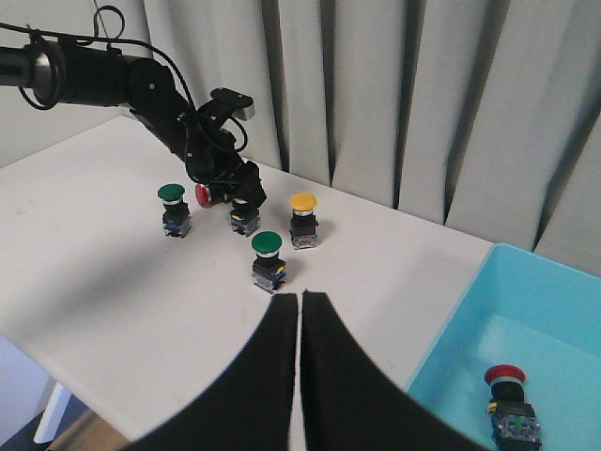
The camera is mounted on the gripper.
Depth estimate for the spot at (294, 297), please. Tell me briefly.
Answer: 0.115 m or so.
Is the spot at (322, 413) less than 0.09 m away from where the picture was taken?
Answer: yes
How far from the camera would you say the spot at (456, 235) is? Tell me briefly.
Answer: I'd say 0.702 m.
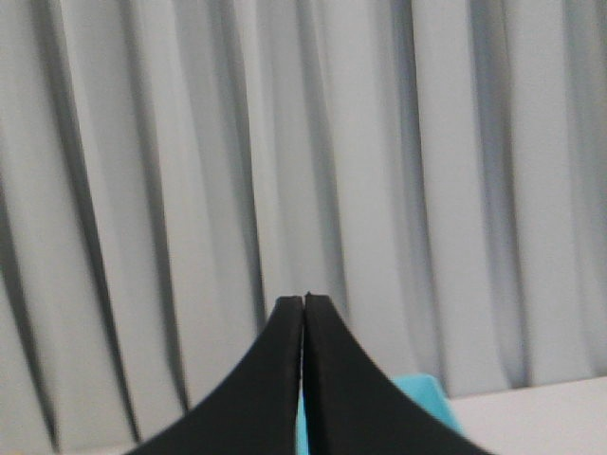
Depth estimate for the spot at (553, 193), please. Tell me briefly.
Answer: 0.636 m or so.
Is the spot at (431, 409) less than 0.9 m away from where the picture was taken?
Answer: yes
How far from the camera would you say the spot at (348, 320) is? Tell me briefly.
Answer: I'd say 0.679 m.
